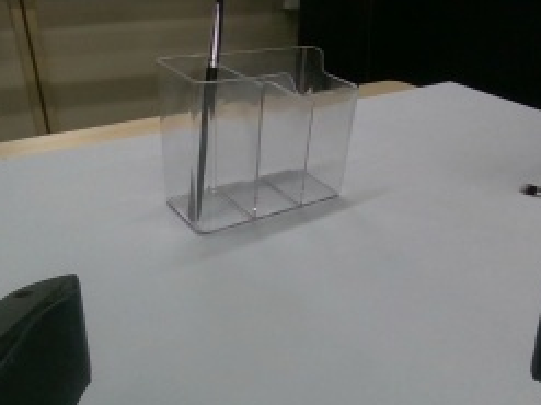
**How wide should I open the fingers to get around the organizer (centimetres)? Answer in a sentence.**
I'd say 13.3 centimeters.

